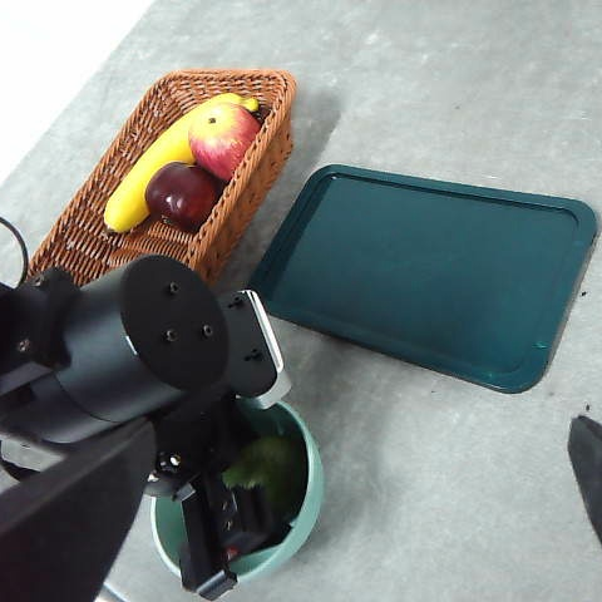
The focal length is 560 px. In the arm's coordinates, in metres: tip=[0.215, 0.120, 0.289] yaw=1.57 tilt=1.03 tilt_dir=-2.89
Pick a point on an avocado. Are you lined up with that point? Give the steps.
Avocado: at (270, 462)
Spot straight below the gripper: (534, 596)
Offset right in the picture: about -0.140 m
Offset up in the picture: about 0.072 m
Picture right, in the arm's axes = (cos(yaw), sin(yaw)) = (cos(1.57), sin(1.57)) = (0.001, 1.000)
Picture up, in the arm's axes = (-sin(yaw), cos(yaw)) = (-1.000, 0.001)
Move = offset right * picture right + offset up * picture up = -0.140 * (0.001, 1.000) + 0.072 * (-1.000, 0.001) = (-0.072, -0.140) m
Target = tip + move = (0.215, 0.120) + (-0.072, -0.140) = (0.143, -0.020) m
Length of the move = sqrt((-0.072)^2 + (-0.140)^2) = 0.157 m
Lined up (within 0.02 m)? 0.157 >= 0.02, so no
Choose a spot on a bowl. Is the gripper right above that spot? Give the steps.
Bowl: at (307, 497)
Spot straight below the gripper: (534, 596)
Offset right in the picture: about -0.112 m
Offset up in the picture: about 0.048 m
Picture right, in the arm's axes = (cos(yaw), sin(yaw)) = (cos(1.57), sin(1.57)) = (0.001, 1.000)
Picture up, in the arm's axes = (-sin(yaw), cos(yaw)) = (-1.000, 0.001)
Move = offset right * picture right + offset up * picture up = -0.112 * (0.001, 1.000) + 0.048 * (-1.000, 0.001) = (-0.048, -0.112) m
Target = tip + move = (0.215, 0.120) + (-0.048, -0.112) = (0.167, 0.008) m
Length of the move = sqrt((-0.048)^2 + (-0.112)^2) = 0.122 m
Lined up (within 0.02 m)? 0.122 >= 0.02, so no
